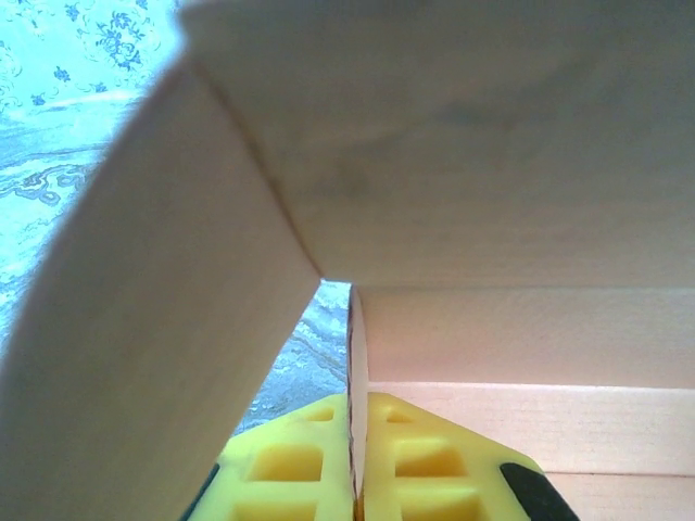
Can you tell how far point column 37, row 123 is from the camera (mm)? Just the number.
346
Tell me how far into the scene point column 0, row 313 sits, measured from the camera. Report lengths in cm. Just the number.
21.0
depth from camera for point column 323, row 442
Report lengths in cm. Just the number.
7.0
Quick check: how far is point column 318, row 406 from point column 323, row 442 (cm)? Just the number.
1.4
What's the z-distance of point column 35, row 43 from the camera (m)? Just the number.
0.354
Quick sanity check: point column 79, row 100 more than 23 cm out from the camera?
Yes.
